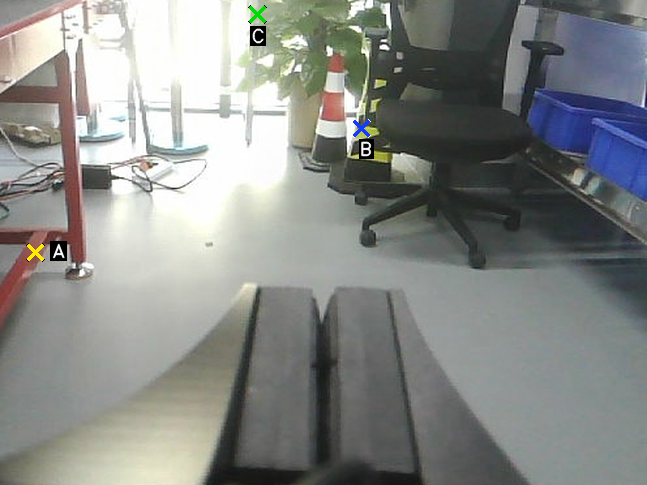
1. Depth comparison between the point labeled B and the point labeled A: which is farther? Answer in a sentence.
Comparing how far the point labeled B and the point labeled A are from the camera, the farther is the point labeled B.
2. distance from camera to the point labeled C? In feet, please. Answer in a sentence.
The distance between the lens and the point labeled C is 9.4 feet.
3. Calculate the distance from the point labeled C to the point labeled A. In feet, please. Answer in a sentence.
The distance from the point labeled C to the point labeled A is 5.3 feet.
